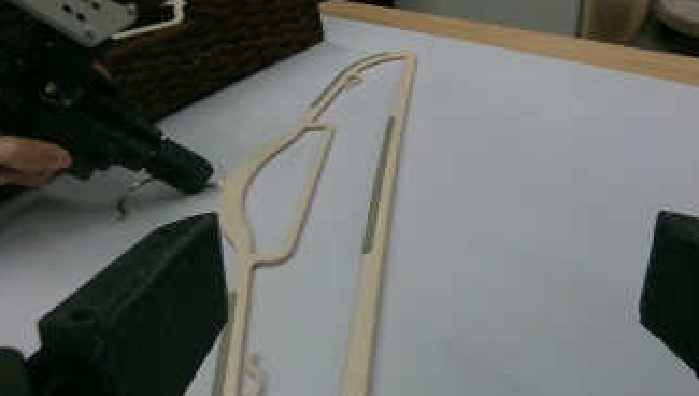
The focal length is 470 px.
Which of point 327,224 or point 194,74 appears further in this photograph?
point 194,74

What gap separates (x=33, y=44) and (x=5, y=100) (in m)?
0.04

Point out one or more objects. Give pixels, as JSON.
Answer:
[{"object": "hanger", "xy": [371, 224]}]

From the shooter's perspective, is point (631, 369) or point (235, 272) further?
point (235, 272)

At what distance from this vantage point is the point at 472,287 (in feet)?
0.78

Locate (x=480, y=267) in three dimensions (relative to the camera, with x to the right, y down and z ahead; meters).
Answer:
(0.071, 0.038, 0.248)

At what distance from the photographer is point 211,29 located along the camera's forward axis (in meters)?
0.45

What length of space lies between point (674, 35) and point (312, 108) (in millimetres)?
1777

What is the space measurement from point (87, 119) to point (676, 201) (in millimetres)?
363

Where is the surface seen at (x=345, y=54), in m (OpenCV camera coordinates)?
(-0.003, -0.152, 0.500)

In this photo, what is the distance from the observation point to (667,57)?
1.378 ft

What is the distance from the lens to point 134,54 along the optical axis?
0.41m

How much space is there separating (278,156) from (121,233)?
122 mm

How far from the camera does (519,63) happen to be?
0.42 m

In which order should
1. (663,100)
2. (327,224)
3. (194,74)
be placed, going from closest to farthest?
(327,224)
(663,100)
(194,74)

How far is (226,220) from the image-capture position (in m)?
0.32

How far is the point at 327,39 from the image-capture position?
0.55 metres

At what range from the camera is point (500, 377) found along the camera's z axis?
19.9 centimetres
